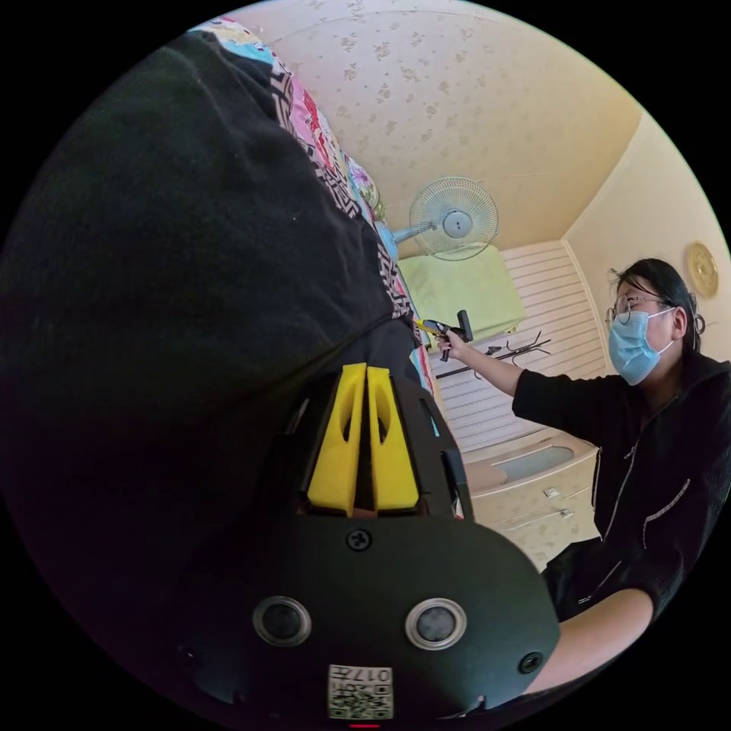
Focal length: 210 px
Question: What distance separates pixel (496, 462) from the camera? A rough figure will do.
Answer: around 2.2 metres

Question: From the camera, how far is pixel (304, 289)? A rough figure will do.
Answer: around 0.1 metres

Question: In this image, which is closer: pixel (463, 392) or pixel (495, 504)?
Answer: pixel (495, 504)

